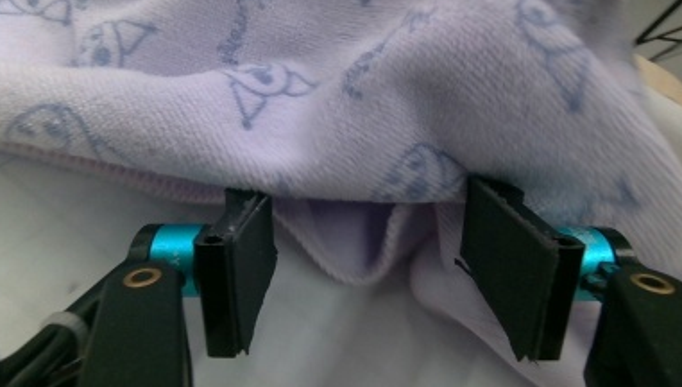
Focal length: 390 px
What's the camera depth reading for the surface at <52, 120>? [m] Format: JSON
Answer:
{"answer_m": 0.082}
Less than 0.06 m from the camera: is that where the surface at <349, 253> is? Format: JSON
Answer:
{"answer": false}
Please determine how far apart the surface at <52, 120> and the surface at <176, 90> are. [m] Format: JSON
Answer:
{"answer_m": 0.027}
From the viewpoint of this shot, is the surface at <176, 90> under 0.2 m away? Format: JSON
Answer:
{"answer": true}
Estimate the distance from the camera to the surface at <652, 151>. [m] Format: JSON
Answer:
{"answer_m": 0.078}
Looking at this photo, is the surface at <396, 353> or the surface at <530, 38> farther from where the picture was taken? Format: JSON
Answer:
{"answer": "surface at <396, 353>"}
